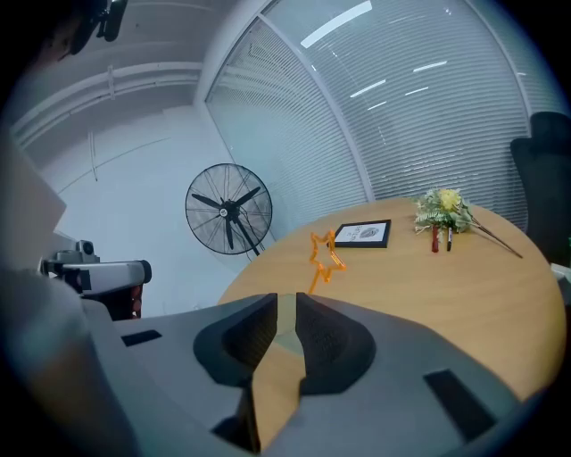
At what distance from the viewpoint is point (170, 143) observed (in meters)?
1.06

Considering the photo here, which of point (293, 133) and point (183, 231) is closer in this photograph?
point (293, 133)

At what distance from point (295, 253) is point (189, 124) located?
189.1cm

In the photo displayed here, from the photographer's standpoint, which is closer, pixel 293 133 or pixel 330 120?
pixel 330 120

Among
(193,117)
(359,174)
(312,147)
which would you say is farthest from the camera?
(193,117)

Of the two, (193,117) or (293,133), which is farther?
(193,117)

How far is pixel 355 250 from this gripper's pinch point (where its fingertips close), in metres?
0.37

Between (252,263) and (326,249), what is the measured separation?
368 millimetres

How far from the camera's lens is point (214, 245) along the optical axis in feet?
3.69

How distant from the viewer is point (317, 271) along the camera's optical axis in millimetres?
386

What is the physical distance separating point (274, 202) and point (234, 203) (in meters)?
0.37

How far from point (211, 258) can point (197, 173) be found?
0.93 m

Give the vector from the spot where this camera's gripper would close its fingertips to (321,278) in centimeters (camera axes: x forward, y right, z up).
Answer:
(25.1, 10.6, -9.0)

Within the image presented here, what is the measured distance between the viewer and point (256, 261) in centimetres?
65.4

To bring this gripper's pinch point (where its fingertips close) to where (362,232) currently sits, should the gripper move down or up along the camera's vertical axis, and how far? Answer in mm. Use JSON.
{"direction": "up", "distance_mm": 34}

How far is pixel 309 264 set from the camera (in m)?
0.44

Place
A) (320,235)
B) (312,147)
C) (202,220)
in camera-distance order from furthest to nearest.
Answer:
(202,220) > (312,147) > (320,235)

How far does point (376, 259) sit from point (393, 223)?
19.6 centimetres

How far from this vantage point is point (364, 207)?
0.66 metres

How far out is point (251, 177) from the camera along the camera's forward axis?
1020 mm

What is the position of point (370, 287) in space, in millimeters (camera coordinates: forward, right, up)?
(254, 186, -134)

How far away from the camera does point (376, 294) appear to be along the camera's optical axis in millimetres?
230

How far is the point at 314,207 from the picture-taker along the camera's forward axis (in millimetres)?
1031

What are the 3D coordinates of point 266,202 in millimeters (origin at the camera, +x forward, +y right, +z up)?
(1083, -162, 204)

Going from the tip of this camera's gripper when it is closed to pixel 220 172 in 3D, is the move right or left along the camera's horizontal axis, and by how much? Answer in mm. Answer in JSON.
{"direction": "left", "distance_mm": 521}

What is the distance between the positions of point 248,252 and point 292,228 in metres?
0.58

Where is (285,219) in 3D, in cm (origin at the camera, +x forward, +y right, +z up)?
(129.1, -0.2, 7.6)
